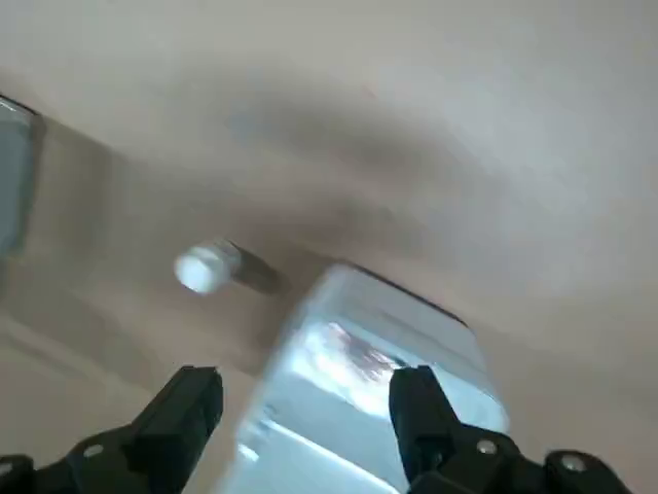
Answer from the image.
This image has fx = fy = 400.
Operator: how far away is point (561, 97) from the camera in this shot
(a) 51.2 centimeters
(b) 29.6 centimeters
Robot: b
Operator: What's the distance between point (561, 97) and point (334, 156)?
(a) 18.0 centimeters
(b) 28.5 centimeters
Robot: a
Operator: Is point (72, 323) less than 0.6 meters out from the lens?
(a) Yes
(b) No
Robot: a
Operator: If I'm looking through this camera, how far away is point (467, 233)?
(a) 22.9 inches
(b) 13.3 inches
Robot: b
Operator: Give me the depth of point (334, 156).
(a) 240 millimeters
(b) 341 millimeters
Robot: b
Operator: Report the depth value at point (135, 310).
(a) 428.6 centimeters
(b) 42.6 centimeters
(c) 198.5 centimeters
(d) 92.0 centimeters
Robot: b
